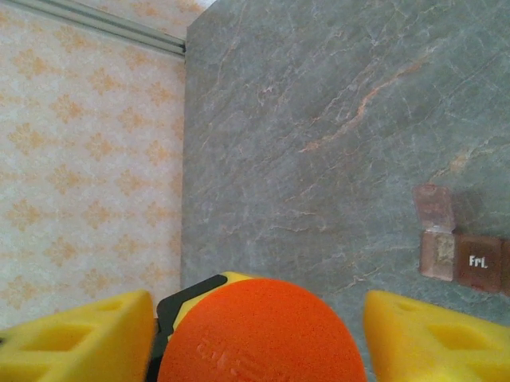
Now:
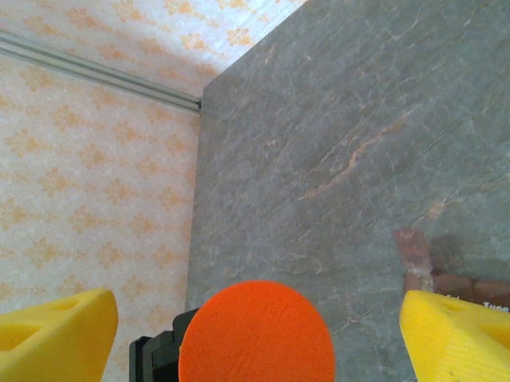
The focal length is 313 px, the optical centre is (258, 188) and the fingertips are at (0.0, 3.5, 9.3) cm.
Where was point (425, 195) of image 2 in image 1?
[447, 146]
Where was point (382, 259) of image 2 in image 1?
[394, 216]
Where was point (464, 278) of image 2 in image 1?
[490, 237]
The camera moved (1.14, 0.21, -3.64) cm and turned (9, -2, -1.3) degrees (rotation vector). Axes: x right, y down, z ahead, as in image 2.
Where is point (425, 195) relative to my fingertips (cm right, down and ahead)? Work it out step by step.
In image 1: (447, 146)
Lens distortion: small
Without the rotation = (447, 146) rotated by (-9, 2, 1.3) degrees = (461, 200)
Parallax in x = 461 - 425 = 36 px
Pixels from centre = 461 - 258 = 203 px
Depth = (focal length * move right - pixels from centre * move ahead) / parallax = (313 * 1.14 - 203 * (-3.64)) / 36 = (356.82 - (-738.92)) / 36 = 1095.74 / 36 = 30.4 cm
Right of the camera: about 16.4 cm
Down from the camera: about 0.7 cm
From the fingertips = (right, down, depth) - fingertips = (16.4, 0.7, 30.4) - (0.0, 3.5, 9.3) = (16.4, -2.8, 21.1) cm
Between the fingers? no
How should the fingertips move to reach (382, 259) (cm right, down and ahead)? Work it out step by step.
In image 1: (394, 216)
Lens distortion: small
Without the rotation = (394, 216) rotated by (-9, 2, 1.3) degrees = (410, 271)
Parallax in x = 410 - 382 = 28 px
Pixels from centre = 410 - 258 = 152 px
Depth = (focal length * move right - pixels from centre * move ahead) / parallax = (313 * 1.14 - 152 * (-3.64)) / 28 = (356.82 - (-553.28)) / 28 = 910.1 / 28 = 32.5 cm
Right of the camera: about 13.1 cm
Down from the camera: about 7.5 cm
From the fingertips = (right, down, depth) - fingertips = (13.1, 7.5, 32.5) - (0.0, 3.5, 9.3) = (13.1, 4.0, 23.2) cm
Between the fingers? no
